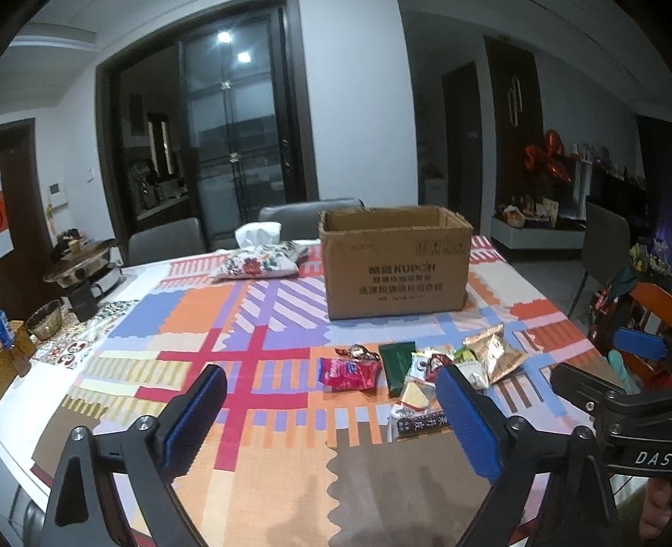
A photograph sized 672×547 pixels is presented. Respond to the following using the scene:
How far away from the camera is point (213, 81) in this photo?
1285 mm

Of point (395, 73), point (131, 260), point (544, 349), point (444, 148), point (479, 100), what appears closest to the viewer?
point (544, 349)

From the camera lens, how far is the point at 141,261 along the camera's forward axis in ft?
2.980

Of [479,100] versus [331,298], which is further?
[479,100]

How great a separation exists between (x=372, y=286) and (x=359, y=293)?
0.023m

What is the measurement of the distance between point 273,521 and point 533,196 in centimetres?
315.0

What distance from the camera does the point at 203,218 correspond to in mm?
1690

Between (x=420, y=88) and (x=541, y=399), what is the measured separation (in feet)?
14.307

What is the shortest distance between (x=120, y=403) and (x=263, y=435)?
0.247m

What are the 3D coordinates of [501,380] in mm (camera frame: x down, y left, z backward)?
(136, -219, -286)

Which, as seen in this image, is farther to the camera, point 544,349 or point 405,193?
point 405,193

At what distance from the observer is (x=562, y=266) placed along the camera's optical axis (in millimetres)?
2110

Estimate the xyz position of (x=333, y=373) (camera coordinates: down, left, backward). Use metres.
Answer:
(0.117, 0.002, -0.302)

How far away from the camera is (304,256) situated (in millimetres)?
709

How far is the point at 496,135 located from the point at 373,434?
2.791m

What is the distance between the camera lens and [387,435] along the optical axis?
0.806 ft

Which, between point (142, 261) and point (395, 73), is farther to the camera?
point (395, 73)

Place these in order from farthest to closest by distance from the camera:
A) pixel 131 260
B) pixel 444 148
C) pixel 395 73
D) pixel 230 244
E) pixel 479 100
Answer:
pixel 444 148, pixel 479 100, pixel 230 244, pixel 395 73, pixel 131 260

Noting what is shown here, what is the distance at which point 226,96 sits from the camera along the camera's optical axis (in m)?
1.344

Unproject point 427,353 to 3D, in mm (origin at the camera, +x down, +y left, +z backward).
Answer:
(105, -123, -336)

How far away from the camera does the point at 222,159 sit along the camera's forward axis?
152.6 cm

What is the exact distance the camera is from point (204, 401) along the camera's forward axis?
82 mm

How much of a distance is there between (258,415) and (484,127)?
120.46 inches
